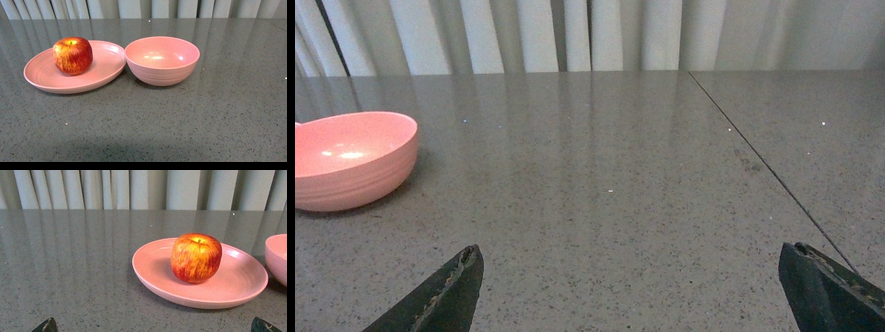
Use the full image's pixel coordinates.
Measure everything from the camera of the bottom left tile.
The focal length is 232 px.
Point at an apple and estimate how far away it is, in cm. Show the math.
Pixel: (195, 256)
Endpoints: (171, 254), (220, 262)
Apparent size = sqrt((220 - 171)^2 + (262 - 254)^2) = 50 px
True size ≈ 6.7 cm
Distance from the camera = focal length * true size / apparent size = 232 * 6.7 / 50 = 31.1 cm
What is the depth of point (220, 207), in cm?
72.0
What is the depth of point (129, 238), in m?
0.513
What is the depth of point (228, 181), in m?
0.674
